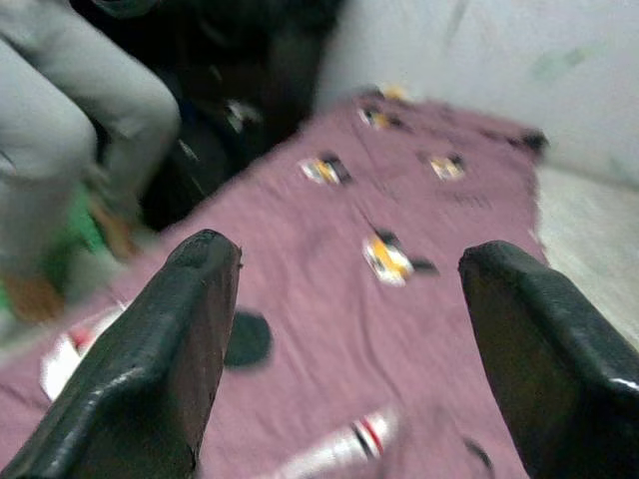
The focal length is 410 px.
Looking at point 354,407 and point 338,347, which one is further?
point 338,347

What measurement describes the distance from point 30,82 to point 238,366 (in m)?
0.628

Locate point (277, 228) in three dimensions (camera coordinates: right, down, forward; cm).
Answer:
(-7.4, -1.5, 72.5)

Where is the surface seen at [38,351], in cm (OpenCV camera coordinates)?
(-32.3, 13.3, 47.1)

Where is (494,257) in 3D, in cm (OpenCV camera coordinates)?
(3.8, 0.5, 8.8)

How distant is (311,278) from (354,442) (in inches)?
10.22

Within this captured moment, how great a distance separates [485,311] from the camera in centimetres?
9.1

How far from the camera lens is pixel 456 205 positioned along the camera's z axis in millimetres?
896

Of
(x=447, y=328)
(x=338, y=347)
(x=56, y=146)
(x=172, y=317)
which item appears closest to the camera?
(x=172, y=317)

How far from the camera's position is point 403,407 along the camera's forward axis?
0.467 m

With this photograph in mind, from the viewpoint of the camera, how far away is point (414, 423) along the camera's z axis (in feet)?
1.317

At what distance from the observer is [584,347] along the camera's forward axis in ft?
0.197

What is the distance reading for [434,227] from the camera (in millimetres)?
814

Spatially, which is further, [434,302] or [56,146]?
[56,146]

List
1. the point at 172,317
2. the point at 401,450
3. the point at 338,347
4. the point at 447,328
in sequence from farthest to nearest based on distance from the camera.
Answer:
the point at 447,328, the point at 338,347, the point at 401,450, the point at 172,317

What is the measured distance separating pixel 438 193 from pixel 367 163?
0.187m

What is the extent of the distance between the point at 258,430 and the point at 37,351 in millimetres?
275

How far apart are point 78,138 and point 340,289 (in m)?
0.534

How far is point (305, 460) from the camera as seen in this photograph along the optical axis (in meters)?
0.398

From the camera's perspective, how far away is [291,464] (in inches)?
15.53

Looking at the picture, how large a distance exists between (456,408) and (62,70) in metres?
0.963

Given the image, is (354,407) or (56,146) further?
(56,146)

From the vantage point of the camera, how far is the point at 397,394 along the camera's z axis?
1.574 ft
